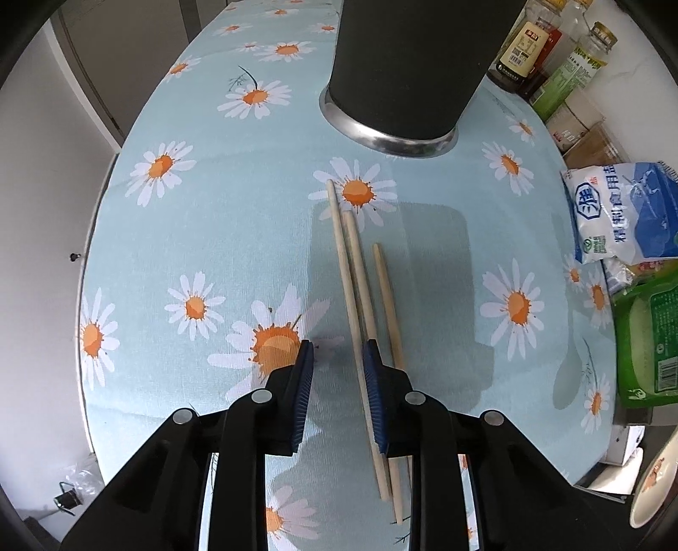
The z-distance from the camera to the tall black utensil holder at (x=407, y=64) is 4.1 inches.
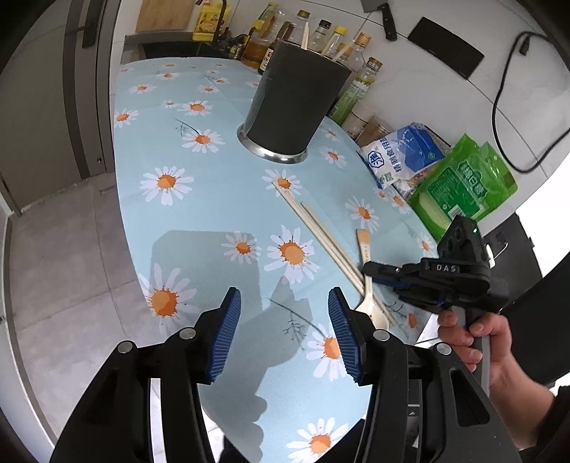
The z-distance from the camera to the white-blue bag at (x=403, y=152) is 15.3 inches.
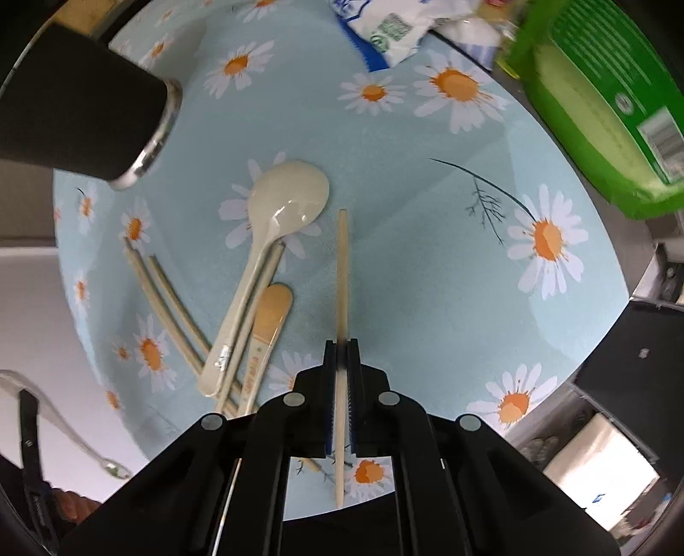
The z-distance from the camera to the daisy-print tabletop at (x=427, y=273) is 5.0 inches.
